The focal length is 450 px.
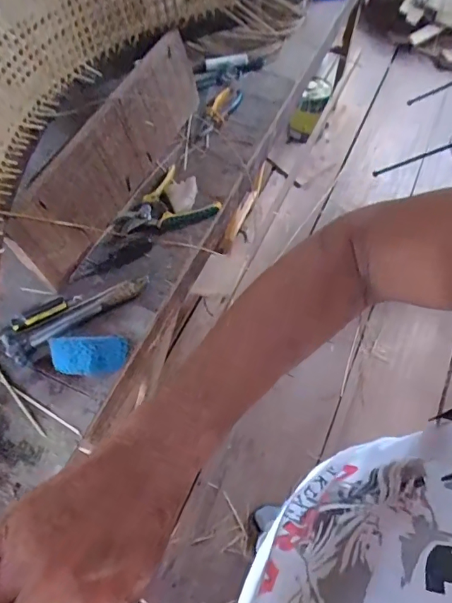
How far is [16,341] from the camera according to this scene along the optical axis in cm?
67.0

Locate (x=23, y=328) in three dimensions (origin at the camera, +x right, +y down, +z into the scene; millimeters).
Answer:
(-307, 41, 682)

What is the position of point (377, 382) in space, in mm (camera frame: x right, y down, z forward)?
(477, 255, 1396)

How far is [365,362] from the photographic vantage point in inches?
54.72

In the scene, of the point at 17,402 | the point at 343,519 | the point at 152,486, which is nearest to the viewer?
the point at 152,486

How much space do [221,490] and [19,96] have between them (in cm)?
103.9

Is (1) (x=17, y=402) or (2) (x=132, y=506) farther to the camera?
(1) (x=17, y=402)

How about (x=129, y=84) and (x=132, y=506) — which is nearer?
(x=132, y=506)

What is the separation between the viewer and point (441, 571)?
0.220 meters

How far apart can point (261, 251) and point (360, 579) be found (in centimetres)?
153.6

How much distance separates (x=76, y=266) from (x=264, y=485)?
0.839 m

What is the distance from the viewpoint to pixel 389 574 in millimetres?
247

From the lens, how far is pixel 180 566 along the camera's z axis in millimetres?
1162

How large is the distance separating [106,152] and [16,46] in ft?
0.598

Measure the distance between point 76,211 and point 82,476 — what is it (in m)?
0.538

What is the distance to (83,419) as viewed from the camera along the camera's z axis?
63.5 cm

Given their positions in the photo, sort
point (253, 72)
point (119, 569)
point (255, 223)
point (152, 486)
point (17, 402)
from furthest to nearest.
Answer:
point (255, 223), point (253, 72), point (17, 402), point (152, 486), point (119, 569)

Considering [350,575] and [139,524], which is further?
[350,575]

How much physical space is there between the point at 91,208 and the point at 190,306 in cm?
63.4

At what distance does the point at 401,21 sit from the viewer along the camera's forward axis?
6.641 ft

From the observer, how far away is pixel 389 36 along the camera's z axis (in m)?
2.090

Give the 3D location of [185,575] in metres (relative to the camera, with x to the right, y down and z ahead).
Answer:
(-0.106, 0.713, 1.151)

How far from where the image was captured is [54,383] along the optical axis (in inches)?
25.82
